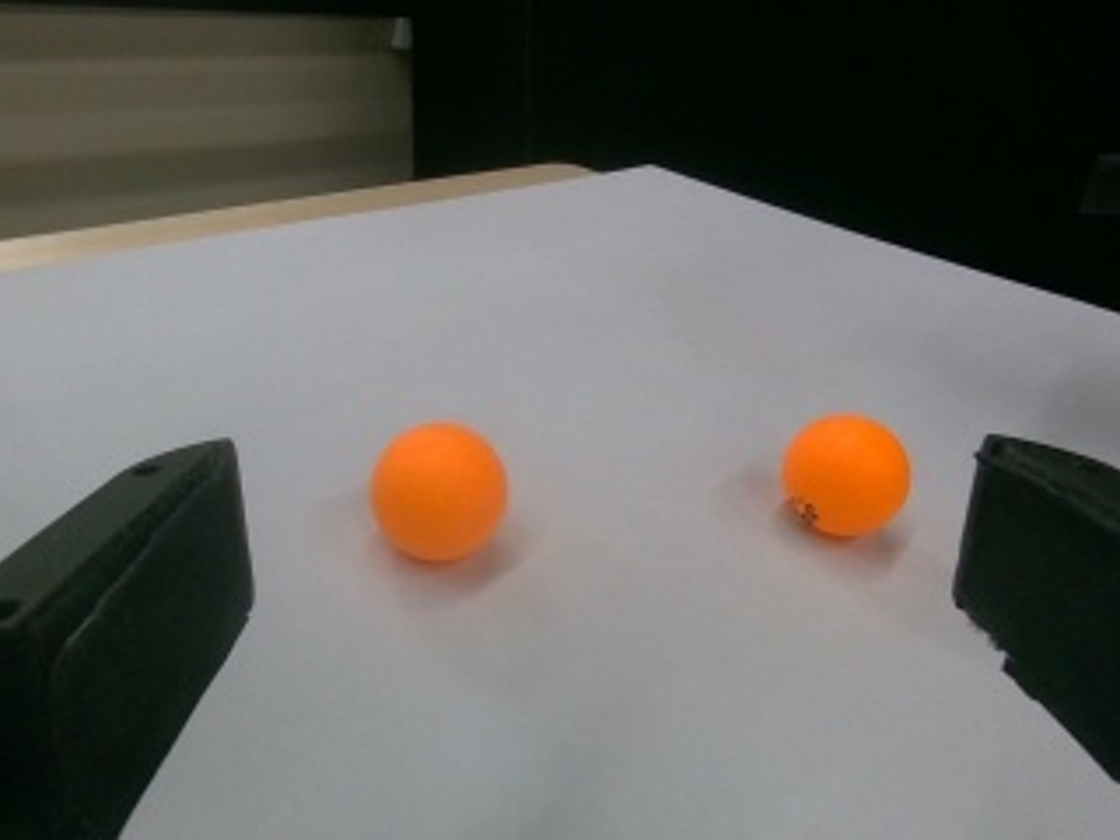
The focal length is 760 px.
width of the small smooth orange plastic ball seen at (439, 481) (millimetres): 37
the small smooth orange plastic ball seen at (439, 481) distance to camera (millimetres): 207
